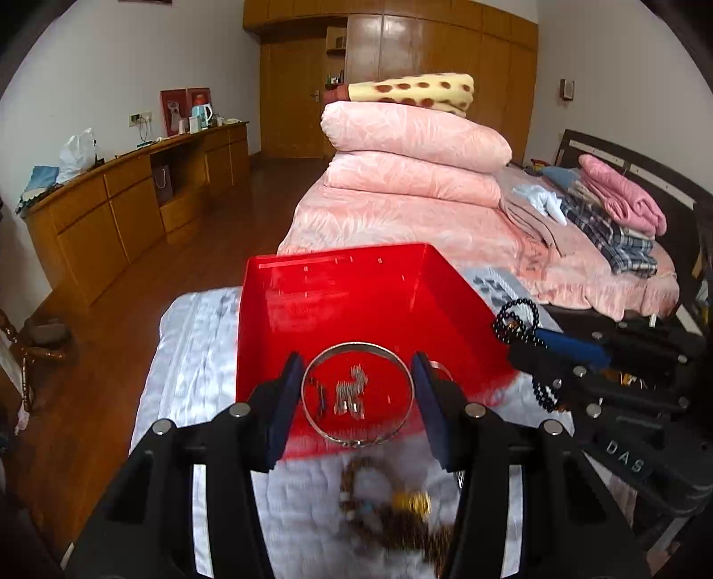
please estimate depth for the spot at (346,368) ~279 mm
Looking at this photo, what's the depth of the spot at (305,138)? ~3310 mm
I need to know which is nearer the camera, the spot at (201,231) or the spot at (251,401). The spot at (251,401)
